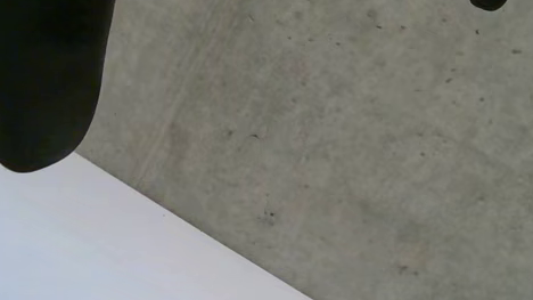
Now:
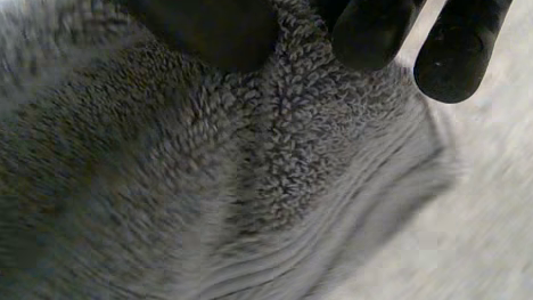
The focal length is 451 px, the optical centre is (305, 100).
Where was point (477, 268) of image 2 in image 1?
[437, 43]
